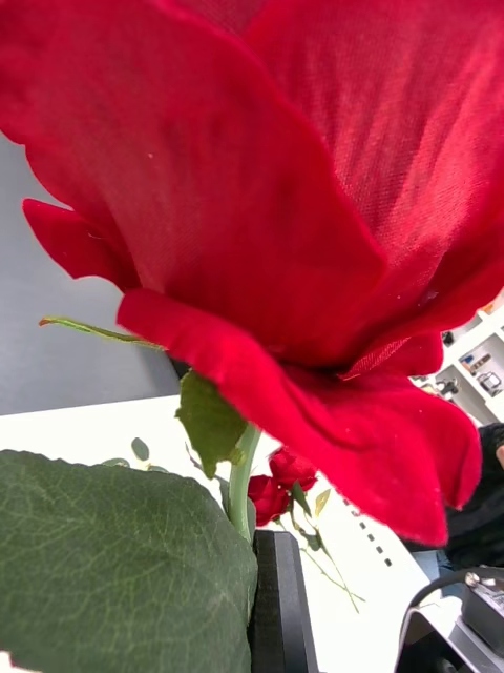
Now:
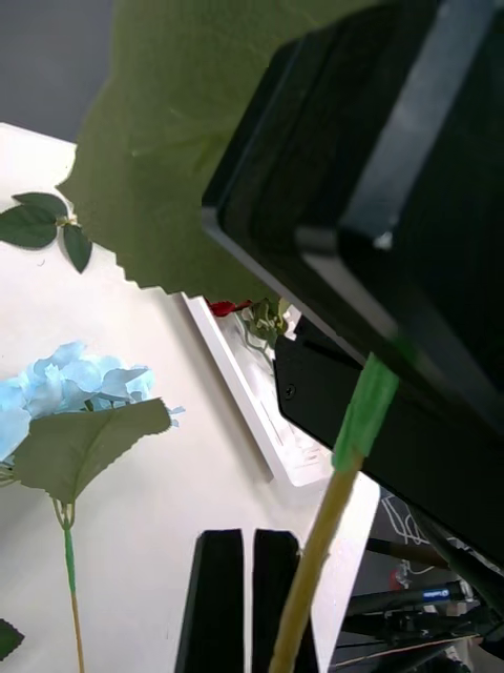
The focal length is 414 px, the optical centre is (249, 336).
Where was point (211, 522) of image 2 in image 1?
out of view
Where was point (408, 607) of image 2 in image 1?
out of view
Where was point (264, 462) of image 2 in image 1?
out of view
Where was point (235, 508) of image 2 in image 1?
out of view
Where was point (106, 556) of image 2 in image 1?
out of view
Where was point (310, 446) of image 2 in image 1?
[369, 647]
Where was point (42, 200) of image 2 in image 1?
[112, 465]
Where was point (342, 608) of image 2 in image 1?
out of view
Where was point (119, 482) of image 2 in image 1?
out of view
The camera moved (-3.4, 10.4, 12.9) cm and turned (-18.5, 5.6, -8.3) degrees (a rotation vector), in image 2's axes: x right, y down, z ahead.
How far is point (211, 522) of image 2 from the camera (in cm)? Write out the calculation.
Match in image 1: out of view, so can't triangulate
Depth by eye ≈ 44.3 cm
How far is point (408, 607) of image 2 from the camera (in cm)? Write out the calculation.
Match in image 1: out of view, so can't triangulate
Depth by eye ≈ 98.5 cm
